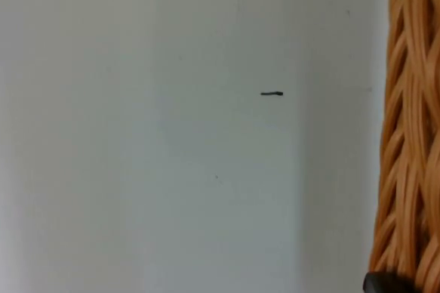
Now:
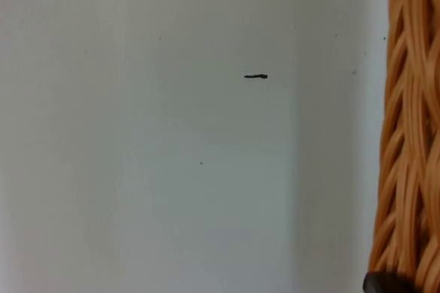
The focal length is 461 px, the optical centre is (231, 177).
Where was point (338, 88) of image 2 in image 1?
[352, 105]
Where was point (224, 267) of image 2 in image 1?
[239, 281]
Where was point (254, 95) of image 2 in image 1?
[269, 112]
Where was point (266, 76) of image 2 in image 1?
[282, 93]
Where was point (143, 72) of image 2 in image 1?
[162, 90]
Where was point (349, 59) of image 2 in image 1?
[363, 76]
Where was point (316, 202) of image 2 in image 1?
[330, 217]
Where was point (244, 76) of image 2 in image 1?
[260, 93]
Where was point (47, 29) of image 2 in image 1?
[71, 49]
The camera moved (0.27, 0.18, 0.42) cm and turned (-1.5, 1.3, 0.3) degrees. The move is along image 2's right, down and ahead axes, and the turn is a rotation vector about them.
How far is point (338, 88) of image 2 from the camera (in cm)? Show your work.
In image 1: (352, 105)
Lens distortion: small
With the camera's turn undone = (352, 105) rotated by (1.5, -1.3, -0.3) degrees = (341, 92)
Shift in y = 92 - 88 = 4 px, too small to triangulate
Depth by eye ≈ 28.5 cm
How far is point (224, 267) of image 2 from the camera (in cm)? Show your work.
In image 1: (239, 281)
Lens distortion: small
With the camera's turn undone = (239, 281) rotated by (1.5, -1.3, -0.3) degrees = (229, 268)
Shift in x = 229 - 224 = 5 px, too small to triangulate
Depth by eye ≈ 28.1 cm
